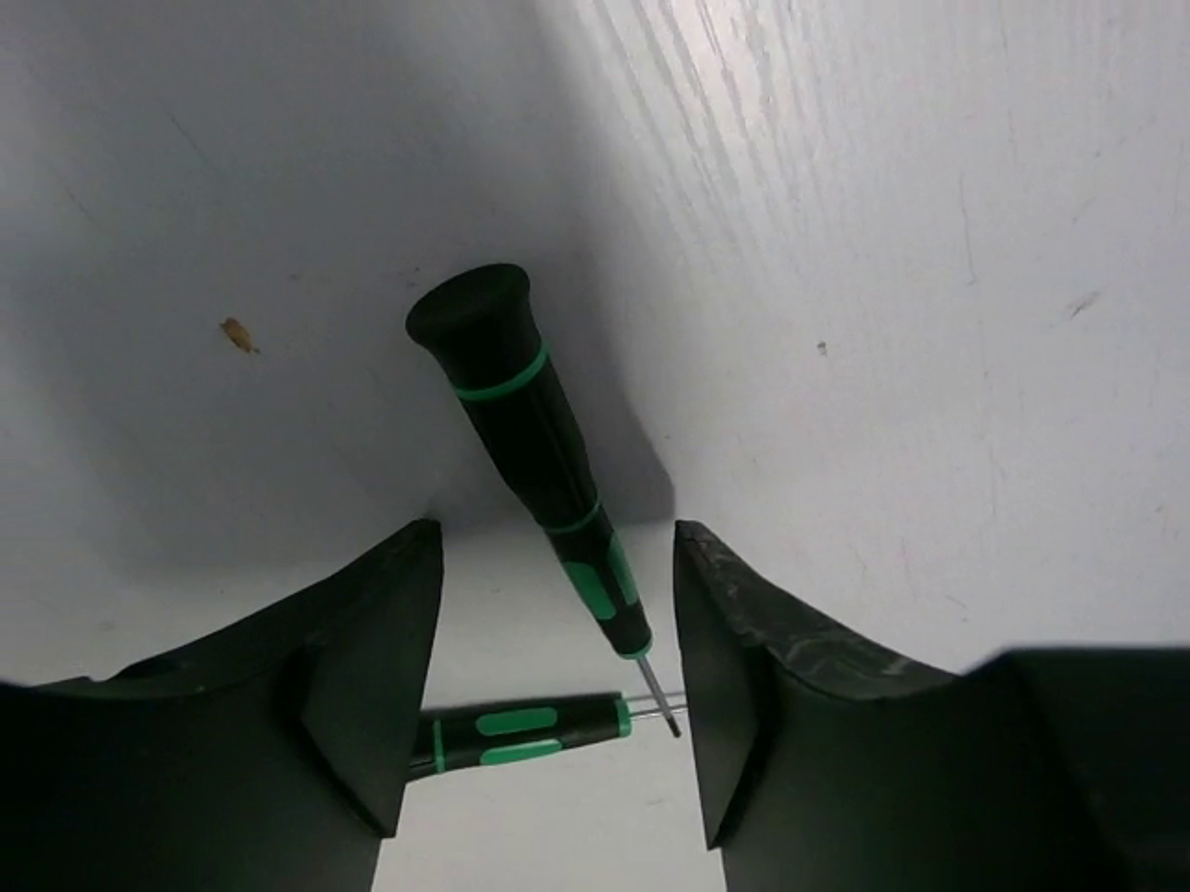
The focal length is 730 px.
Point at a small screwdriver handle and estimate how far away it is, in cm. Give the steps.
Position in the image: (523, 729)
Edges: (511, 702), (522, 758)
Span in pixels = sqrt((522 - 511)^2 + (758 - 702)^2) = 57 px
Real span ≈ 1.4 cm
Depth = focal length * real span / span in pixels = 730 * 1.4 / 57 = 17.9 cm
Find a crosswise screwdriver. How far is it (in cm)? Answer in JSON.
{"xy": [476, 326], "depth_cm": 10.8}
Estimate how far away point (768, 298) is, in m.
0.128
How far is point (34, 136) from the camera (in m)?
0.095
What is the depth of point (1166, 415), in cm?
16.3
